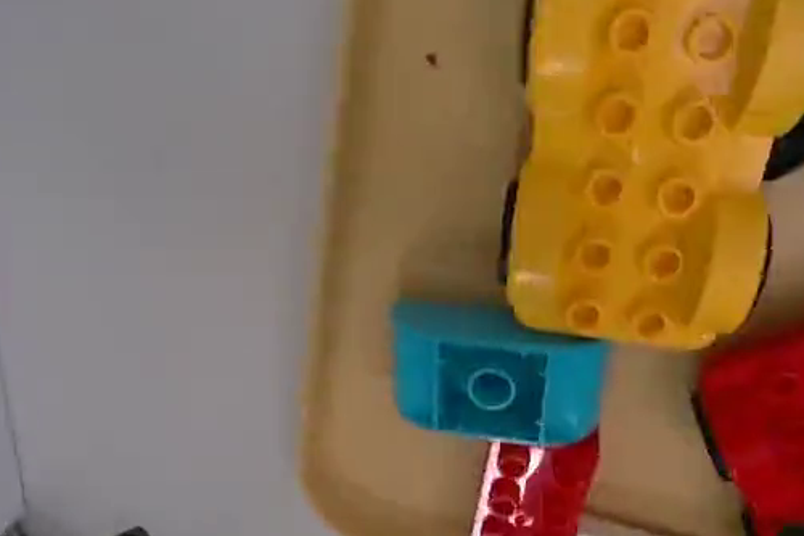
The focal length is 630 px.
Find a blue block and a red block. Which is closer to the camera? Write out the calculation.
Blue block: pixel (483, 375), depth ≈ 17.8 cm
Red block: pixel (533, 499), depth ≈ 19.8 cm
Depths: 17.8 < 19.8
Closer: blue block
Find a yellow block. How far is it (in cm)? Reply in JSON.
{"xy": [661, 94], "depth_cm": 13.5}
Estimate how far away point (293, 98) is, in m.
0.17
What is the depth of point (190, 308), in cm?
21.2
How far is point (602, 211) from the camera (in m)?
0.15
